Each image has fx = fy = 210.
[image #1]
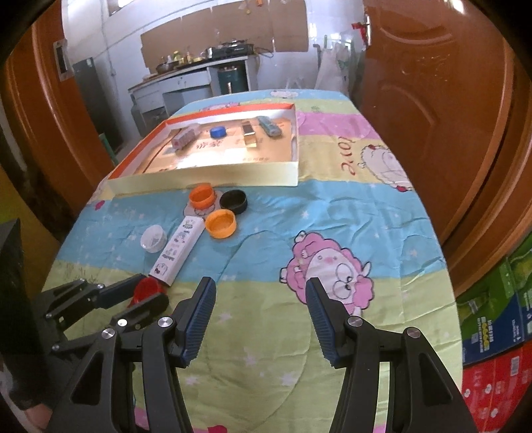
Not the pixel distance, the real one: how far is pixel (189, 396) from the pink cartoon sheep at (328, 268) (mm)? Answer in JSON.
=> {"value_mm": 154}
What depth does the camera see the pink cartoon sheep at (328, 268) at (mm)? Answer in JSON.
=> {"value_mm": 166}
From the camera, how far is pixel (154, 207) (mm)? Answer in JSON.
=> {"value_mm": 244}
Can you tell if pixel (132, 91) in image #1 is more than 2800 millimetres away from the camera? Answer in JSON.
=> {"value": false}
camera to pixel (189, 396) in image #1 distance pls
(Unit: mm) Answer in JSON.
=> {"value_mm": 108}
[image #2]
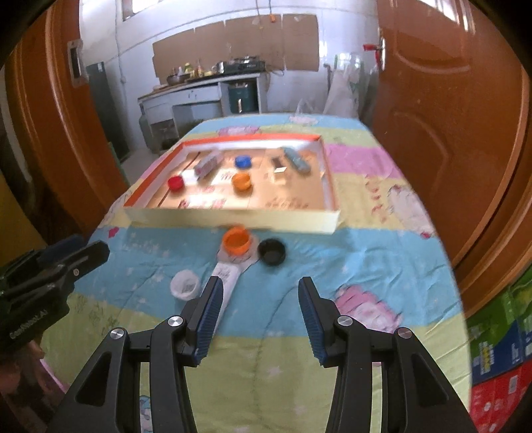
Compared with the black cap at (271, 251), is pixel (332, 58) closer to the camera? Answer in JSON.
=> {"value": false}
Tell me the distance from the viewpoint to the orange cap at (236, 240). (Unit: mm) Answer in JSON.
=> {"value_mm": 230}
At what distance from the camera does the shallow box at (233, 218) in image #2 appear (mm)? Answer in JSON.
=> {"value_mm": 237}
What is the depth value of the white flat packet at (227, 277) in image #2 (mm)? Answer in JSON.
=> {"value_mm": 193}
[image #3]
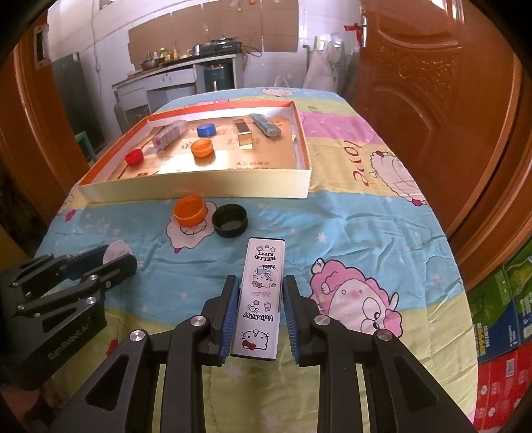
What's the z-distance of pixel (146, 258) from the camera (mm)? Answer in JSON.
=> {"value_mm": 159}
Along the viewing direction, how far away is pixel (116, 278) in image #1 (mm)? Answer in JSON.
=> {"value_mm": 182}
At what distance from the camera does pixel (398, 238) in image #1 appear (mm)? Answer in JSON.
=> {"value_mm": 175}
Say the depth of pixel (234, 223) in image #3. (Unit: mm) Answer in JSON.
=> {"value_mm": 177}
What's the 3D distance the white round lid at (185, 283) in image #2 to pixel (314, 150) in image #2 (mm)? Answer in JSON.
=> {"value_mm": 325}
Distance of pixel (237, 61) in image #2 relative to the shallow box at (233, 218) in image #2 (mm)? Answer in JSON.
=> {"value_mm": 1707}
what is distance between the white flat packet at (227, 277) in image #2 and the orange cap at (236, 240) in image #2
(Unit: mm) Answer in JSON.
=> {"value_mm": 50}
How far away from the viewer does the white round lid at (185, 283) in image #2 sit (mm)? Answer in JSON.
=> {"value_mm": 194}
